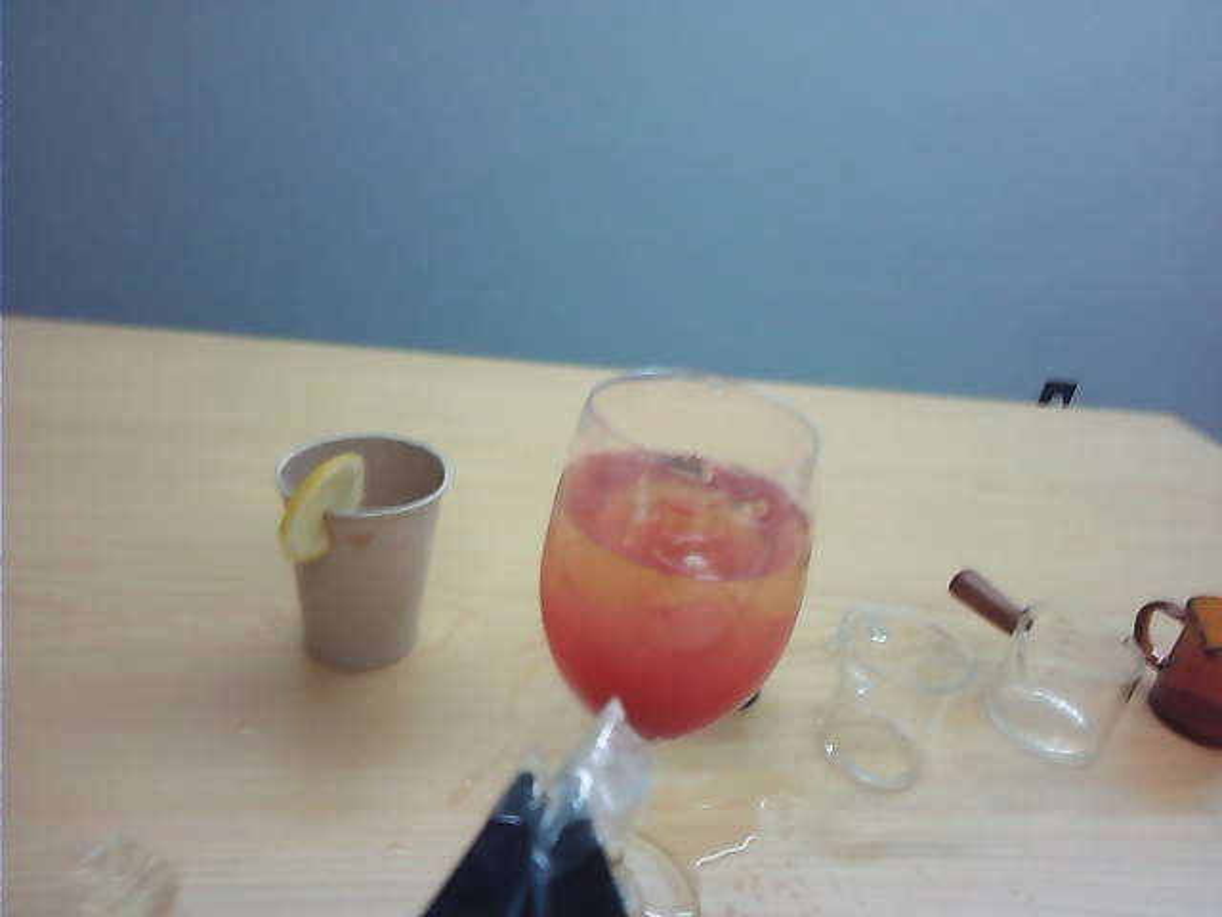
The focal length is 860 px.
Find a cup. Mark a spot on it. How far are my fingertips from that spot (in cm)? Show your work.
Where the fingertips would meet: at (542, 808), depth ≈ 9.5 cm
Cup: at (358, 593), depth ≈ 38.8 cm
Ahead = object depth − fingertip depth = 38.8 − 9.5 = 29.3 cm
Right of the fingertips ≈ -11.1 cm
Down from the fingertips ≈ 2.1 cm
Total distance = √(ahead² + right² + down²) = √(29.3² + (-11.1)² + 2.1²) = 31.4 cm
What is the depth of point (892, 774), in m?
0.408
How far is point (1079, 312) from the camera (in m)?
2.187
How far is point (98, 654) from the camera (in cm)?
39.9
